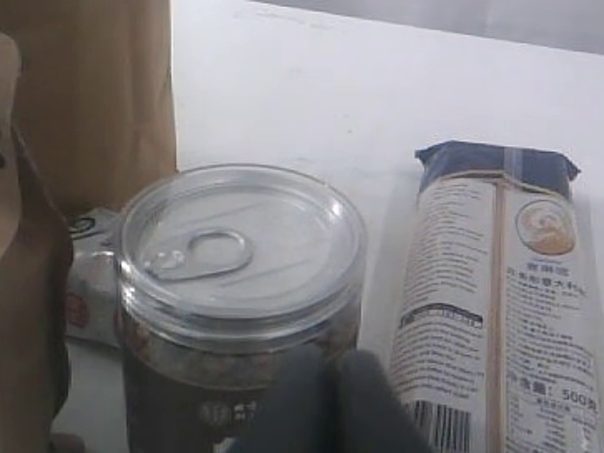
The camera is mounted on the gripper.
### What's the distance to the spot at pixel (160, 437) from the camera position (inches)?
10 in.

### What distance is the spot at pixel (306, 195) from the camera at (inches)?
11 in.

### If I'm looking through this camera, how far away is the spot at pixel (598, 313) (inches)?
16 in.

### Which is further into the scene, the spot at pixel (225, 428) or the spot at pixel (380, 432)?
The spot at pixel (225, 428).

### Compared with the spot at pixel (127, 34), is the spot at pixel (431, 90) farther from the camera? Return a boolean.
True

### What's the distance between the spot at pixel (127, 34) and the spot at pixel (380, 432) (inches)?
13 in.

